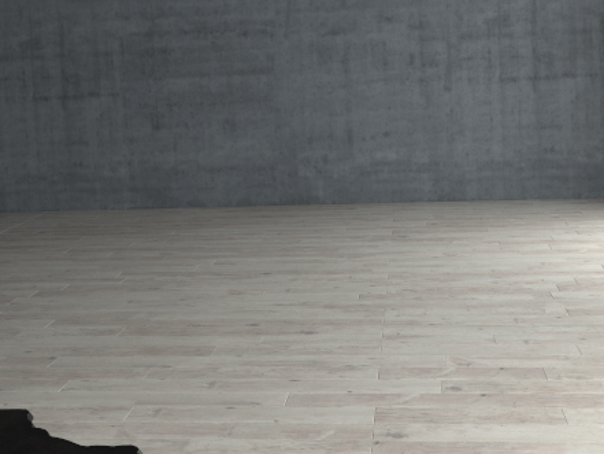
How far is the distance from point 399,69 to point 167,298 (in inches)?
206

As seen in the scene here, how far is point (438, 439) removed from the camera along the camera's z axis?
5.24 meters

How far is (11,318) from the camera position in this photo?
7825 millimetres

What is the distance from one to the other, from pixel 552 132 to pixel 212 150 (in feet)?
11.6

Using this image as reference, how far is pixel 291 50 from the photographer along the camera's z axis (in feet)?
41.9

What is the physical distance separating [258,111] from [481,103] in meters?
2.32

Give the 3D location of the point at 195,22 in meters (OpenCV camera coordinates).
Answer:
(-1.14, -2.18, 12.82)

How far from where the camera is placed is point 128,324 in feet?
24.8

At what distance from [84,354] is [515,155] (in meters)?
6.98

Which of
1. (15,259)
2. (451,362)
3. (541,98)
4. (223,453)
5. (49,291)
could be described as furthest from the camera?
(541,98)

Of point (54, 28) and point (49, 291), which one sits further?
point (54, 28)

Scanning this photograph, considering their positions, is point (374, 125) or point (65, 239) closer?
point (65, 239)

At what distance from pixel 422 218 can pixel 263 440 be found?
6.63m

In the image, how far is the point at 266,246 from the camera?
34.1 feet

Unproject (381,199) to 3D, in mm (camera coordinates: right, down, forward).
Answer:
(830, -295, 12931)

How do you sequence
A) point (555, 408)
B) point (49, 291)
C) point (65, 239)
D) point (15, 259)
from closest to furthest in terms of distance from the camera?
point (555, 408)
point (49, 291)
point (15, 259)
point (65, 239)

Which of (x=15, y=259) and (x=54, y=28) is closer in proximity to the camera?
(x=15, y=259)

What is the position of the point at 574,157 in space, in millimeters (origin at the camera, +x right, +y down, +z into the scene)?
(2778, -727, 12695)

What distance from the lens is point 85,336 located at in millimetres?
7274

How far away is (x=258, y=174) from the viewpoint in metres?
13.0

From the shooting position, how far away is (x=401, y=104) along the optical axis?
1276 centimetres

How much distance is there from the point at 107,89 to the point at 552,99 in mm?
4685

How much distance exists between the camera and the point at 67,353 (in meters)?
6.88
